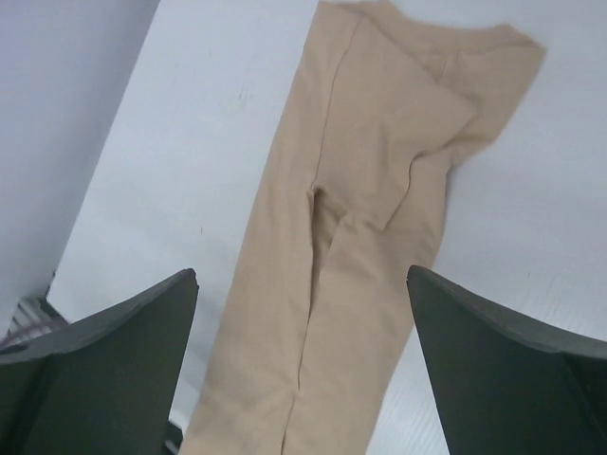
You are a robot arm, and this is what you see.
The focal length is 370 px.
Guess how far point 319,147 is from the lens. 18.5 in.
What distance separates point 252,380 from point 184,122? 15.6 in.
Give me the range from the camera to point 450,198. 15.5 in.
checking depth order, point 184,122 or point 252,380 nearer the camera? Point 252,380.
